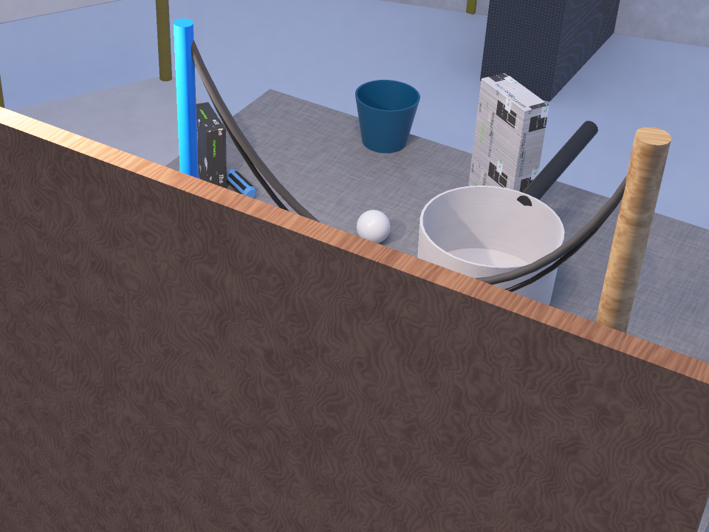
<question>What distance separates the cup @ (386, 123) from the camera?
A) 1.7 feet
B) 5.6 feet
C) 3.7 feet
D) 2.5 feet</question>
<answer>B) 5.6 feet</answer>
<question>How far away from the viewer does the screwdriver @ (240, 183) sit?
A) 1.1 feet
B) 5.3 feet
C) 2.5 feet
D) 11.5 feet</question>
<answer>B) 5.3 feet</answer>
<question>Which of the two, the box @ (507, 134) or pixel (18, 386), is further from the camera?
A) pixel (18, 386)
B) the box @ (507, 134)</question>
<answer>B) the box @ (507, 134)</answer>
<question>Tell me: the pot @ (500, 225) or pixel (440, 528), which is nearer the camera?
A) the pot @ (500, 225)
B) pixel (440, 528)</question>
<answer>B) pixel (440, 528)</answer>
<question>How far back is pixel (249, 188) relative to pixel (625, 326), as seen by the camera?
A) 3.2 feet
B) 1.7 feet</question>
<answer>B) 1.7 feet</answer>
<question>Guess how far pixel (401, 247) is from the lens.
A) 2.9 feet
B) 5.1 feet
C) 8.9 feet</question>
<answer>B) 5.1 feet</answer>
<question>What is the direct line distance between pixel (440, 528) and the screwdriver @ (240, 183)?
A) 2.5 feet
B) 1.6 feet</question>
<answer>A) 2.5 feet</answer>
<question>Estimate, in the real 3D scene, the distance from the box @ (507, 134) to the cup @ (386, 123).
A) 0.4 feet
B) 0.7 feet</question>
<answer>B) 0.7 feet</answer>
